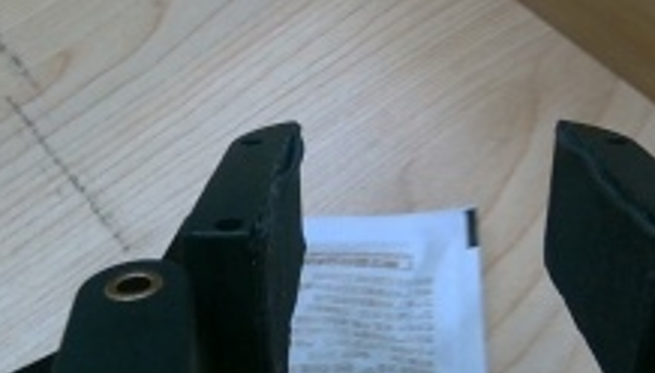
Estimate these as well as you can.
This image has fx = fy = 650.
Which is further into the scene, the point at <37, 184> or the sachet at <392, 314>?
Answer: point at <37, 184>
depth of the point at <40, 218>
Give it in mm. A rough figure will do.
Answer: 175
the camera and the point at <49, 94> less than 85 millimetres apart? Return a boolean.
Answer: false
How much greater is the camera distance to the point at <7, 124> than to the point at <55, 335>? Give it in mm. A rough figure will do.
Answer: 31
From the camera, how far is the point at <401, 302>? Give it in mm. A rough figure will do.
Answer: 153
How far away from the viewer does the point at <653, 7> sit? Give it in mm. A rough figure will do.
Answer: 165
